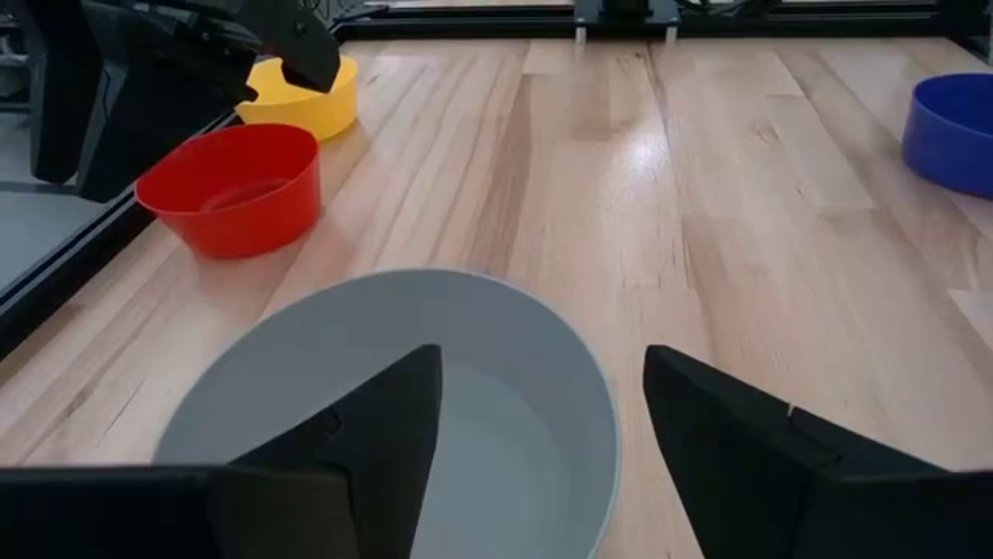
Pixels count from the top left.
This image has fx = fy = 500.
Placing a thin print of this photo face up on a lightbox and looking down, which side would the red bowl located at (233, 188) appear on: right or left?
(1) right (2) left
(2)

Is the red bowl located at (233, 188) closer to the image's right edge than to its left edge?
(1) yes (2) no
(2)

